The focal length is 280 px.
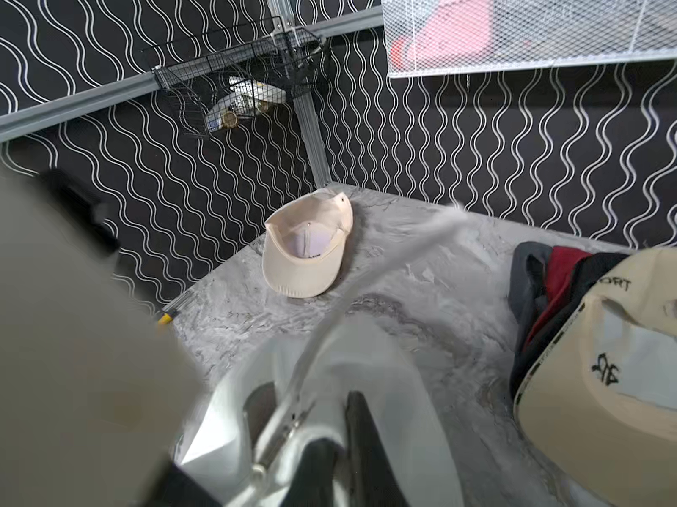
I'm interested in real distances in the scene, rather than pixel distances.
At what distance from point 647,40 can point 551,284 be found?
0.271 metres

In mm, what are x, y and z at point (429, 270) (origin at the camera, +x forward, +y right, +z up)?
(575, 186, -32)

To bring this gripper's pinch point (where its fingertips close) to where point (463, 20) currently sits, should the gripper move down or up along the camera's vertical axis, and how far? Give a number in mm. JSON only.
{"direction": "up", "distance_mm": 369}

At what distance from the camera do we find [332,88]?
31.80 inches

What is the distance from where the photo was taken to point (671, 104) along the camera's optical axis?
39.4cm

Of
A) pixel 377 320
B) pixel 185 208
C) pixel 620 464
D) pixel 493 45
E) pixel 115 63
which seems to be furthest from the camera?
pixel 185 208

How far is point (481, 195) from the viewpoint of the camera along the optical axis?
672 mm

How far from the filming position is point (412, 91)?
0.653 metres

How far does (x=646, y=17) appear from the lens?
28.6 centimetres

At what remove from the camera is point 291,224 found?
0.729 metres

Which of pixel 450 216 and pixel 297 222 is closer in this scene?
pixel 450 216

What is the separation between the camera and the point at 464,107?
0.595 m

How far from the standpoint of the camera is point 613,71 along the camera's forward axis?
0.415 m

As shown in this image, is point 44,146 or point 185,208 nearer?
point 44,146

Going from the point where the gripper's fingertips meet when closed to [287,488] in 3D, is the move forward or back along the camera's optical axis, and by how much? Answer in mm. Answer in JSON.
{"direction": "back", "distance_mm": 33}

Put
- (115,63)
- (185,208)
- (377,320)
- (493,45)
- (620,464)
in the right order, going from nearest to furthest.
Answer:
1. (620,464)
2. (493,45)
3. (377,320)
4. (115,63)
5. (185,208)

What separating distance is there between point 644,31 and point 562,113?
0.208 m

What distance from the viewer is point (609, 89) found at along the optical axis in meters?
0.429

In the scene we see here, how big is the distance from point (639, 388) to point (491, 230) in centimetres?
37.5

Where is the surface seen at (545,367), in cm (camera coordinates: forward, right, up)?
(27.4, 20.3, -10.4)

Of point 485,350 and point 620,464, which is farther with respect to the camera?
point 485,350

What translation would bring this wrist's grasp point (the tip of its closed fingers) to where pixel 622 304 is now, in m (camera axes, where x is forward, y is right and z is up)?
(0.174, 0.274, 0.002)

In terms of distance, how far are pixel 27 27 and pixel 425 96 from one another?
2.366 ft

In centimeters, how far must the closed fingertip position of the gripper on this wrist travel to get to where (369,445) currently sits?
2.6

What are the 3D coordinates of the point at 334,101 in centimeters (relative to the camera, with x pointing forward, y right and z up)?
(82.5, -1.0, 41.6)

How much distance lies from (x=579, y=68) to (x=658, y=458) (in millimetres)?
499

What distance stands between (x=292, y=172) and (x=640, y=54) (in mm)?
814
